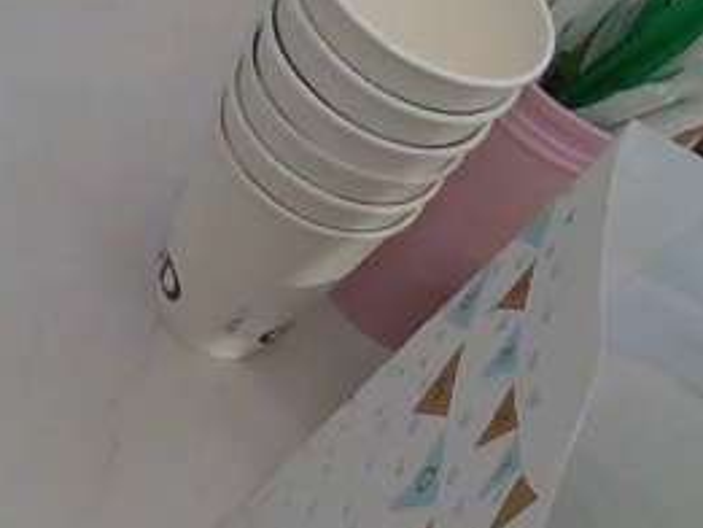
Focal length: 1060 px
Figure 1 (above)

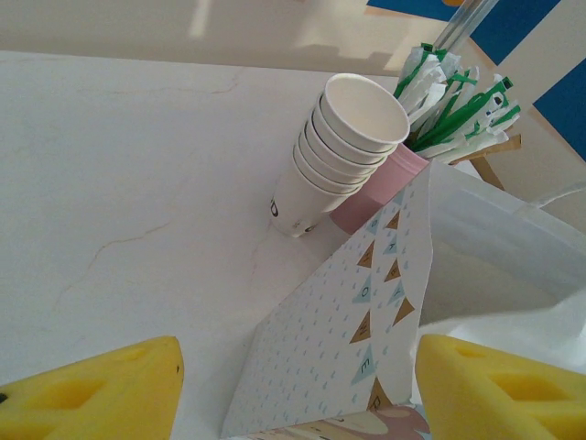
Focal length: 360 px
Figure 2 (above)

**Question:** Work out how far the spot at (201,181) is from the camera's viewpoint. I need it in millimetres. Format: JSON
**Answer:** {"estimate_mm": 449}

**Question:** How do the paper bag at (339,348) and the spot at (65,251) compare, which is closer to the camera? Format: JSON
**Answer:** {"estimate": "paper bag at (339,348)"}

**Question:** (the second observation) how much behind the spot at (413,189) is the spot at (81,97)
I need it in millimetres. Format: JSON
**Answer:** {"estimate_mm": 268}

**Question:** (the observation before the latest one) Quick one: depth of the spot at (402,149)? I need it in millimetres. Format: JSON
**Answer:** {"estimate_mm": 344}

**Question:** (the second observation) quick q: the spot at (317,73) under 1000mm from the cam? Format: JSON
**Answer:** {"estimate": true}

